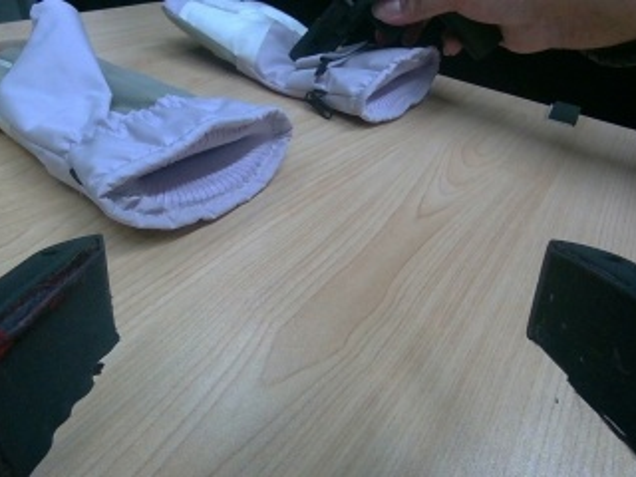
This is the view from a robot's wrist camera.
Find out if pixel (x=6, y=203) is farther than 450 mm from the camera
Answer in JSON.
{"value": false}
Give me the range from the camera to pixel (x=563, y=138). I need it in millimeters. Answer in JSON.
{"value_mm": 342}
how far away is pixel (x=392, y=297) from the camera in this shot
I need it in millimeters. Answer in JSON.
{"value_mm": 184}
Between pixel (x=563, y=138) and pixel (x=392, y=297), what's the distance (millimeters)? Answer in JSON.
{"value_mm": 243}
